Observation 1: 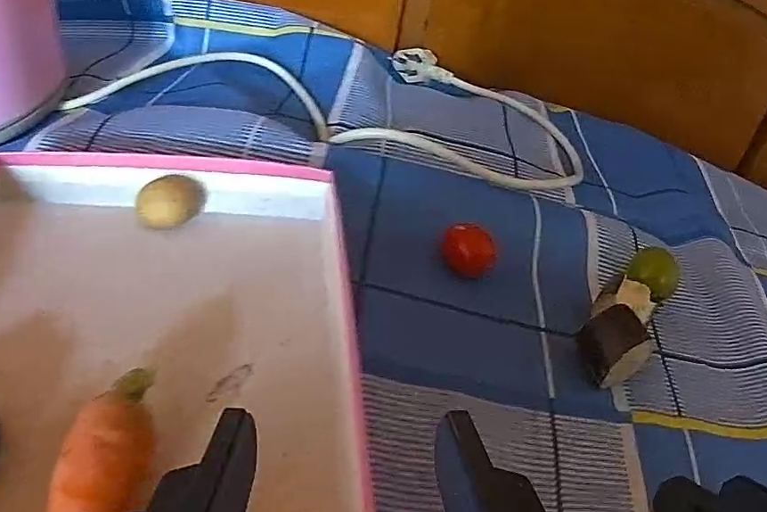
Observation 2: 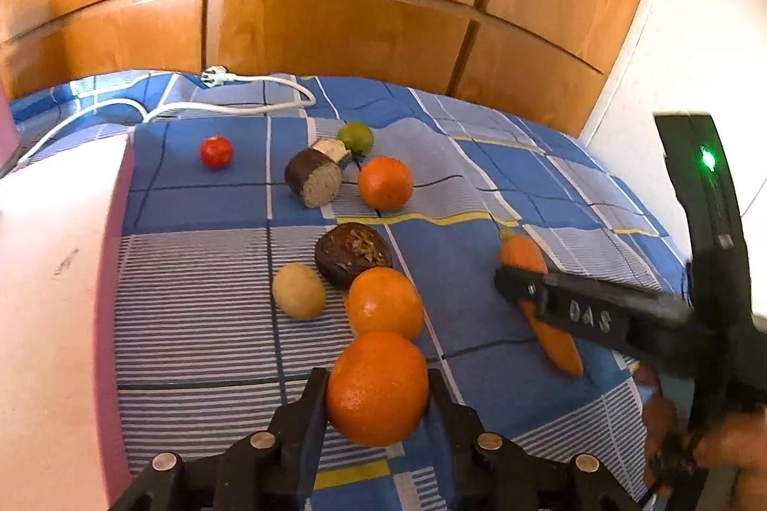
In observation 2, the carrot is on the right.
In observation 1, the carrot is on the left.
